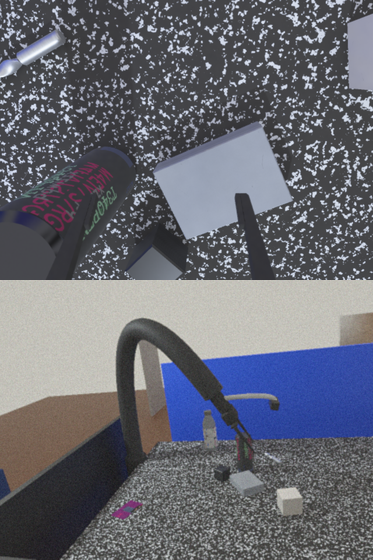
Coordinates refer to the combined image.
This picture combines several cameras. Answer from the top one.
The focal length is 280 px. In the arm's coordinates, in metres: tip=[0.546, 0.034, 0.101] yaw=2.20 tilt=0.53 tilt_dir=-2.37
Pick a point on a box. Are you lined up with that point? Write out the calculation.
Box: at (217, 179)
Going straight down, the gripper lands at: (186, 141)
Error right in the picture ~ 0.027 m
Error up in the picture ~ -0.026 m
Picture right, in the arm's axes = (cos(yaw), sin(yaw)) = (cos(2.20), sin(2.20)) = (-0.589, 0.808)
Picture up, in the arm's axes = (-sin(yaw), cos(yaw)) = (-0.808, -0.589)
Move = error right * picture right + error up * picture up = 0.027 * (-0.589, 0.808) + (-0.026) * (-0.808, -0.589) = (0.005, 0.037) m
Goal = tip + move = (0.546, 0.034) + (0.005, 0.037) = (0.551, 0.071) m
Distance to move = sqrt(0.005**2 + 0.037**2) = 0.037 m
Lined up (within 0.02 m)? 0.037 >= 0.02, so no
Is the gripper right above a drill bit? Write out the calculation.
Drill bit: at (32, 52)
Going straight down, the gripper lands at: (186, 141)
Error right in the picture ~ -0.129 m
Error up in the picture ~ 0.078 m
Picture right, in the arm's axes = (cos(yaw), sin(yaw)) = (cos(2.20), sin(2.20)) = (-0.589, 0.808)
Picture up, in the arm's axes = (-sin(yaw), cos(yaw)) = (-0.808, -0.589)
Move = error right * picture right + error up * picture up = -0.129 * (-0.589, 0.808) + 0.078 * (-0.808, -0.589) = (0.013, -0.150) m
Goal = tip + move = (0.546, 0.034) + (0.013, -0.150) = (0.559, -0.116) m
Distance to move = sqrt(0.013**2 + (-0.150)**2) = 0.151 m
Lined up (within 0.02 m)? 0.151 >= 0.02, so no
